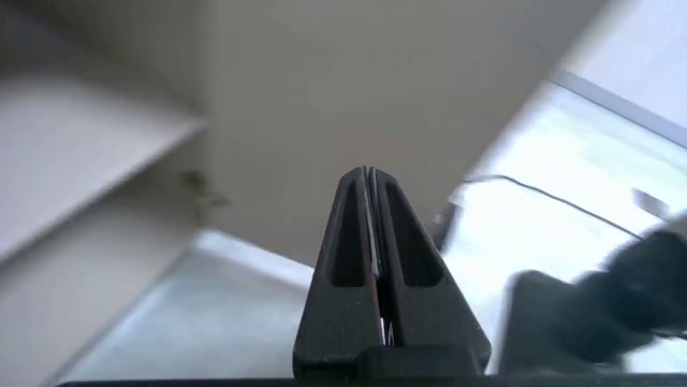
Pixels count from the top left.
The spot at pixel (300, 103) vs the spot at pixel (209, 155): is the first one nearer the camera? True or false?
true
quick check: the spot at pixel (111, 198) or the spot at pixel (152, 134) closer to cam?
the spot at pixel (152, 134)
Is the spot at pixel (439, 81) further away from the camera than the spot at pixel (86, 53)? True or false?
false
Need depth of the spot at pixel (267, 41) from the camera.
roughly 0.370 meters
how far the spot at pixel (111, 198) from the spot at pixel (267, 41)
roughly 0.483 meters
distance the spot at pixel (209, 155) and the spot at pixel (86, 53)
roughly 0.220 meters
